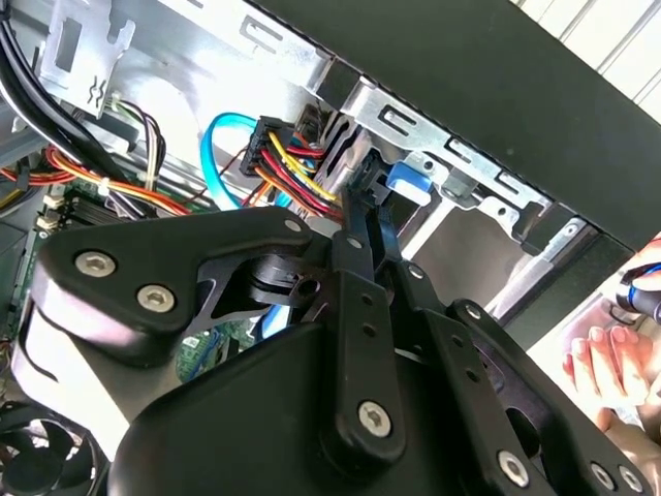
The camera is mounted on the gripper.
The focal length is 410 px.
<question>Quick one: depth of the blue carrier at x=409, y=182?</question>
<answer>14.5 cm</answer>
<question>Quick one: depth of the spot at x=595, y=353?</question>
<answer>38.6 cm</answer>
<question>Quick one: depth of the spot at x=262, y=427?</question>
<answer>6.2 cm</answer>
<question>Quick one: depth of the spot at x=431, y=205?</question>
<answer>16.0 cm</answer>
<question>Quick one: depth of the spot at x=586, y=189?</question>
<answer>13.5 cm</answer>
